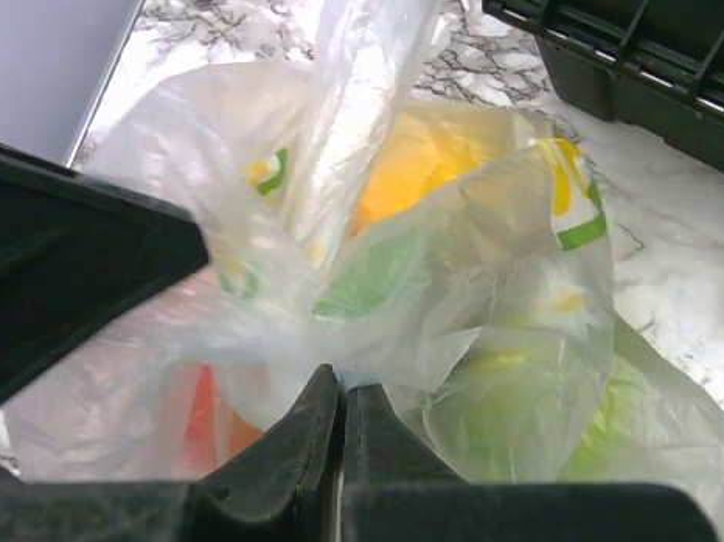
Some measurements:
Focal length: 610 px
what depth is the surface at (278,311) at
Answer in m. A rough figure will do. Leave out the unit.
0.15
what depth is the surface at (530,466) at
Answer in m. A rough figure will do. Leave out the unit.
0.18
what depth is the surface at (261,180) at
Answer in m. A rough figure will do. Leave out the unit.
0.17
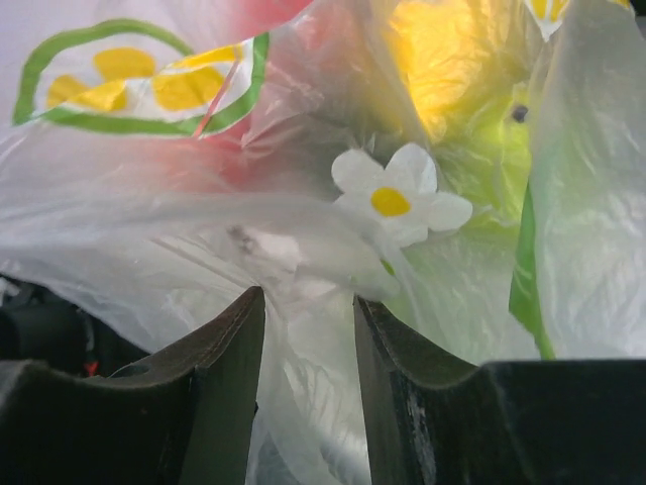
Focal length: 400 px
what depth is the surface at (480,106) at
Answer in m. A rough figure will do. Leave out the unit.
0.24
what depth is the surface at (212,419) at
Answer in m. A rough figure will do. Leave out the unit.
0.08
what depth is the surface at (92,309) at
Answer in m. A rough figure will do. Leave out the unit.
0.31
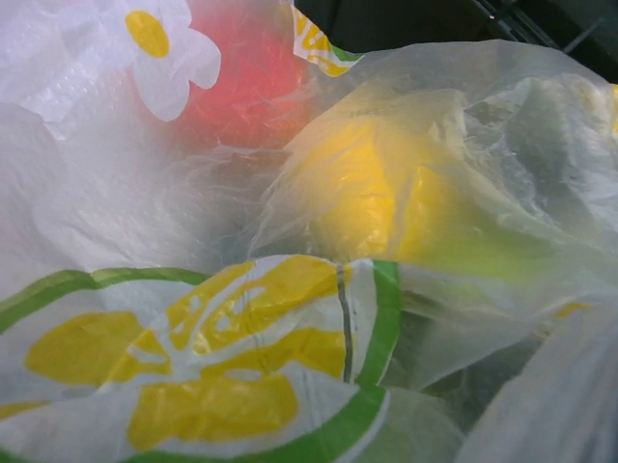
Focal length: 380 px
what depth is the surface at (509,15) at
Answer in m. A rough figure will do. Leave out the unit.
0.13
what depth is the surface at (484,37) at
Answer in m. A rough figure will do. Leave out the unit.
0.14
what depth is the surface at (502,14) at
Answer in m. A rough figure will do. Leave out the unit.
0.13
